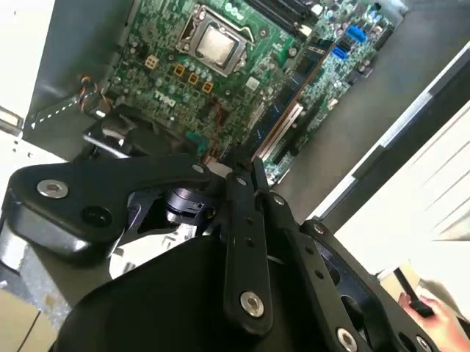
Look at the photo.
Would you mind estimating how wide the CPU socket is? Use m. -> approximately 0.051 m
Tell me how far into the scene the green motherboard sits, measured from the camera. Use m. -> approximately 0.343 m
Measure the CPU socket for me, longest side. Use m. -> approximately 0.072 m
